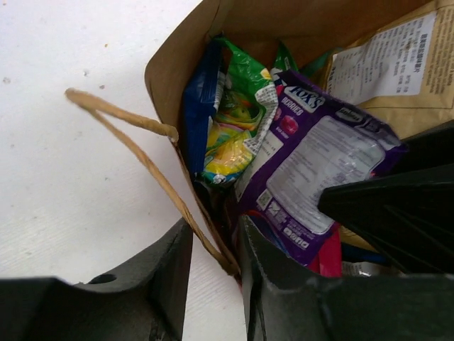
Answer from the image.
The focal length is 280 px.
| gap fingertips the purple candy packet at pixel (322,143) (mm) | 85 |
